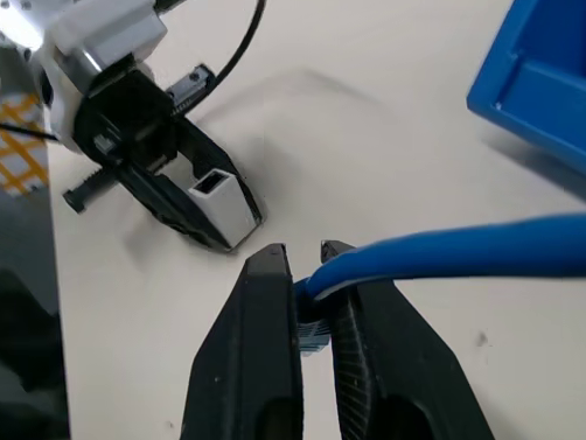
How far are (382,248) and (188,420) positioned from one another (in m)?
0.035

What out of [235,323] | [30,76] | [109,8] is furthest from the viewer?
[30,76]

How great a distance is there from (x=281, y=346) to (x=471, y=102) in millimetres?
177

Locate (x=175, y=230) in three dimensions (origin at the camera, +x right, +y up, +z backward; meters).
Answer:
(-0.062, -0.006, -0.241)

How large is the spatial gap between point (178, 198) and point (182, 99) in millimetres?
64

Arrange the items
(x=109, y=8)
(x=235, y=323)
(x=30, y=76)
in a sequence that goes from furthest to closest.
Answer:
(x=30, y=76), (x=109, y=8), (x=235, y=323)

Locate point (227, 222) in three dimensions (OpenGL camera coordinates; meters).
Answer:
(-0.033, -0.002, -0.228)

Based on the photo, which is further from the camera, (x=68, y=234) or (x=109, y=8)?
(x=68, y=234)

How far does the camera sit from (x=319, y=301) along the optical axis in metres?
0.082

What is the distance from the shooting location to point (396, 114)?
10.45 inches

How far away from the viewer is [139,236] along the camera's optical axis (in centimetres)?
27.3

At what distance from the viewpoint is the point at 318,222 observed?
9.17 inches

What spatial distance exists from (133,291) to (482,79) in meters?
0.199

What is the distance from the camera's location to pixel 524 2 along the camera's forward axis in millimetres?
187

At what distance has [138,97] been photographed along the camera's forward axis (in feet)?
0.743

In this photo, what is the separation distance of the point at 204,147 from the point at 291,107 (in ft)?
0.282

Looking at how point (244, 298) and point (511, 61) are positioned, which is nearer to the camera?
point (244, 298)

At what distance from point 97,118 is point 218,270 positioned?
0.317 feet

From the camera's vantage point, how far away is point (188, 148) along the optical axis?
9.88 inches

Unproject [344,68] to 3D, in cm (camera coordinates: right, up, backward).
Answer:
(3.5, 10.2, -31.3)

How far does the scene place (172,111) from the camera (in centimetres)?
23.6

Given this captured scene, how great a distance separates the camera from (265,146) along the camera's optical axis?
289mm

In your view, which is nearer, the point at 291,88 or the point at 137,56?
the point at 137,56
